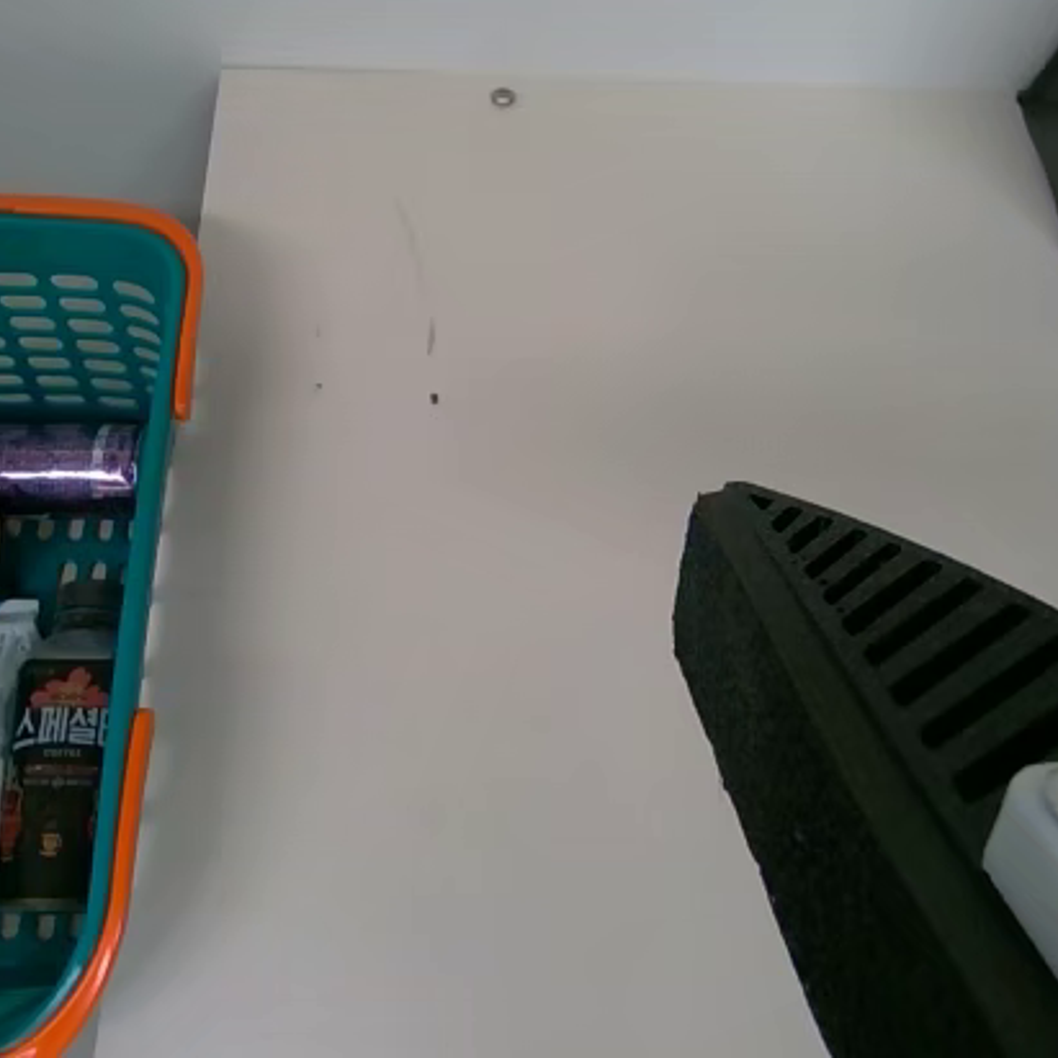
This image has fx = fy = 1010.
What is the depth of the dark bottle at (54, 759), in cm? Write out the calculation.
Actual size ≈ 16.7 cm
Edge pixels: (37, 913), (74, 580)
Apparent size = sqrt((74 - 37)^2 + (913 - 580)^2) = 335 px
Distance = focal length * actual size / apparent size = 1010 * 16.7 / 335 = 50.3 cm
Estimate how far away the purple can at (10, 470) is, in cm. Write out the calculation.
Actual size ≈ 4.5 cm
Edge pixels: (10, 423), (10, 500)
Apparent size = 500 - 423 = 77 px
Distance = focal length * actual size / apparent size = 1010 * 4.5 / 77 = 59.0 cm
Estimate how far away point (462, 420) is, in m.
0.500
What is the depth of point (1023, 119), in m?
0.600
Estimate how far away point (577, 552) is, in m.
0.470
